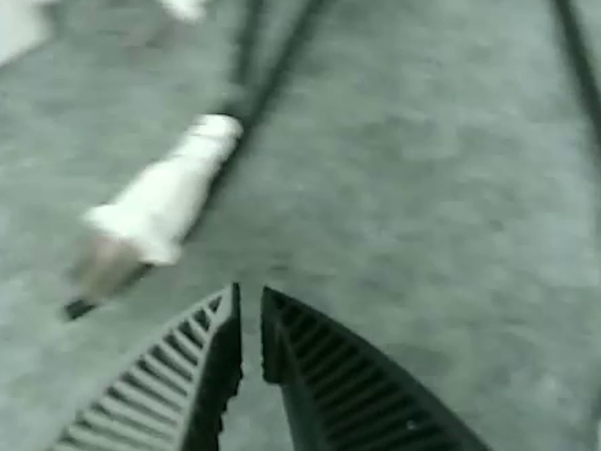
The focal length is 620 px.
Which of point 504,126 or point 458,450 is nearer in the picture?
point 458,450

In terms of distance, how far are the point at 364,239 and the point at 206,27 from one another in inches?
2.41

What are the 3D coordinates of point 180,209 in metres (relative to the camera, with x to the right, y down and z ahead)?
(-0.024, -0.003, 0.126)

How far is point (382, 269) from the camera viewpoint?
0.140 m

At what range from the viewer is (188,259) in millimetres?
137

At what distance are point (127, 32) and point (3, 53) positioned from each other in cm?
2.7

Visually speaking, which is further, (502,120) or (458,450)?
(502,120)

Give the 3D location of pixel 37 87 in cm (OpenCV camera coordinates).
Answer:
(-5.9, -3.1, 13.8)

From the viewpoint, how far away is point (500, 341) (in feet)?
0.461

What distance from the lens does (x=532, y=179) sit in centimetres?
14.5

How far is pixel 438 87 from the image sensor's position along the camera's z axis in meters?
0.145

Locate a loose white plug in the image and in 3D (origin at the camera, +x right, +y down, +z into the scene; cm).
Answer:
(158,203), at (-2.8, -0.4, 12.4)

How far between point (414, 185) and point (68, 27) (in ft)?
0.286

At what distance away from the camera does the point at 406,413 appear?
0.286 ft

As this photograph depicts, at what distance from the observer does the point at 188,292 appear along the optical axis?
0.446ft

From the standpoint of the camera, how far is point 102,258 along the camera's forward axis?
123 millimetres

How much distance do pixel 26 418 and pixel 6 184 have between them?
5.0cm
